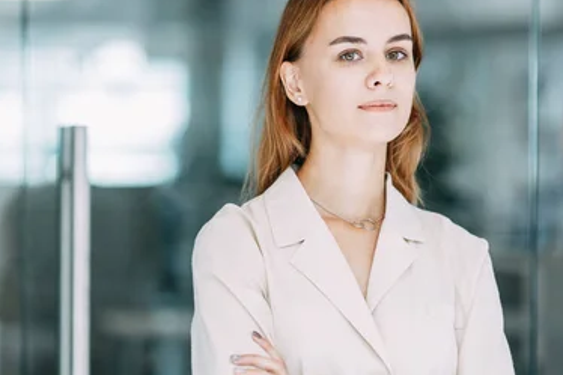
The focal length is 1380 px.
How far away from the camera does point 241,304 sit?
2140 mm

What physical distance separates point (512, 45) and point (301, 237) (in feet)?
6.12

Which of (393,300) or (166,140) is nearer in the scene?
(393,300)

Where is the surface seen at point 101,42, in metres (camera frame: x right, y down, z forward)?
(-0.48, -0.38, 3.66)

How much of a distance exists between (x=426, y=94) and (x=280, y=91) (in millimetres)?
1546

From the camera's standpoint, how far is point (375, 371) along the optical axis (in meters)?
2.16

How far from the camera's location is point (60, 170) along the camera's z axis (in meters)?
2.69

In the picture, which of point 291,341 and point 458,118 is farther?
point 458,118

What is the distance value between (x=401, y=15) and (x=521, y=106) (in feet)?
5.71

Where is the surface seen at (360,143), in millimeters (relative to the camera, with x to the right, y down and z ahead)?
(127, -70, 2233)

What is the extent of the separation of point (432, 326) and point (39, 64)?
1740mm

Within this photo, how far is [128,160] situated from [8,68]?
395mm

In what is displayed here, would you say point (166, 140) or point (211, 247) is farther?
point (166, 140)

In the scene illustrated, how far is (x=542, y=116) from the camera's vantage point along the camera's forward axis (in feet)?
12.8

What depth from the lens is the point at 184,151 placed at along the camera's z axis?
3.69 m

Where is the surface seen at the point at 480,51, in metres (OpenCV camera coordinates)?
(0.56, -0.38, 3.88)

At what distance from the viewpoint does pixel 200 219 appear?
12.1 ft

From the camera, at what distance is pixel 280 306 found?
2167mm

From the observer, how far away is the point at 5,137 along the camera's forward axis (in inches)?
141

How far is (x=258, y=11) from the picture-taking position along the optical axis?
3.72m

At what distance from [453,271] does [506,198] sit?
166cm
